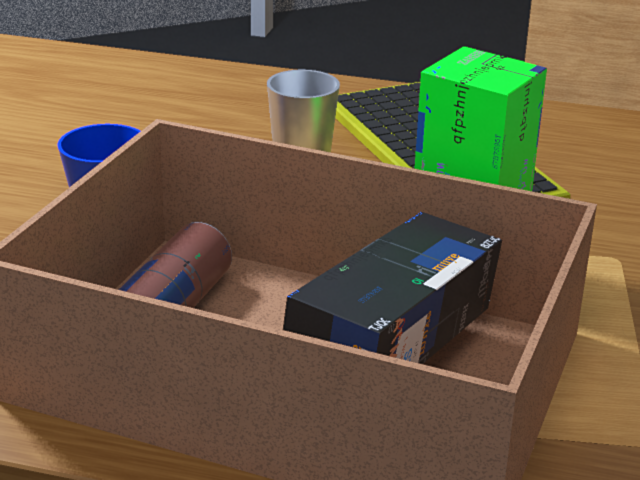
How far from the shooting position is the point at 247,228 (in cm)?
106.2

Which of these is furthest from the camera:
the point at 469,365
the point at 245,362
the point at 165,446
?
the point at 469,365

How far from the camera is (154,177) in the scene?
1.06 metres

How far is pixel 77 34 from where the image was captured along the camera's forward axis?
3.56 metres

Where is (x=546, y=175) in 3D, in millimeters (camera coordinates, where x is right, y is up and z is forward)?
(225, 64, 1212)

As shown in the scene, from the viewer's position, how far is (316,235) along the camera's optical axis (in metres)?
1.04

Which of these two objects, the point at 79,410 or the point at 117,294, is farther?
the point at 79,410

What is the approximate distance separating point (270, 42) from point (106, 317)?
9.244 ft

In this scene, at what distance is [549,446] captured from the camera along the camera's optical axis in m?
0.87

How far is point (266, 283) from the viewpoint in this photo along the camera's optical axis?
1.04 meters

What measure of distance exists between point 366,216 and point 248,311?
12.5cm

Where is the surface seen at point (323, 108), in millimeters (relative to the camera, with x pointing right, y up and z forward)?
(3, 122, 1132)

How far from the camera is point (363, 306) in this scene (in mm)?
813

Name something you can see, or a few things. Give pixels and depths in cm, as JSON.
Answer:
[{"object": "box", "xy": [401, 291], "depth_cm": 84.0}]

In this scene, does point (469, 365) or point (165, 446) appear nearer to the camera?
point (165, 446)

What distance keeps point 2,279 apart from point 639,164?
0.71 m

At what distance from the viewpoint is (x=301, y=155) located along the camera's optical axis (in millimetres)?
1007

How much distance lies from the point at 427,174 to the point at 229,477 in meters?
0.29
